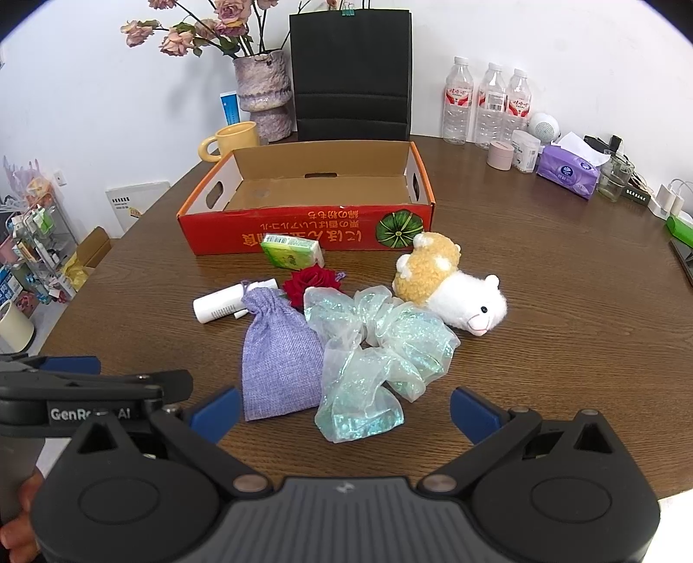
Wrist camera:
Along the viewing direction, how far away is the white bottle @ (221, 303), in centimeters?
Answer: I'd estimate 33 centimeters.
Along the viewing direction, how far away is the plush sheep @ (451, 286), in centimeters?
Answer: I'd estimate 30 centimeters.
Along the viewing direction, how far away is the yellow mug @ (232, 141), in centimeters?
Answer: I'd estimate 59 centimeters.
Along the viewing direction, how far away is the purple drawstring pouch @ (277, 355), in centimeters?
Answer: I'd estimate 28 centimeters.
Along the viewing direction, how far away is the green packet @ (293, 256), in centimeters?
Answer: I'd estimate 36 centimeters.
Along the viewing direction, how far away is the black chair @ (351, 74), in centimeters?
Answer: I'd estimate 53 centimeters.
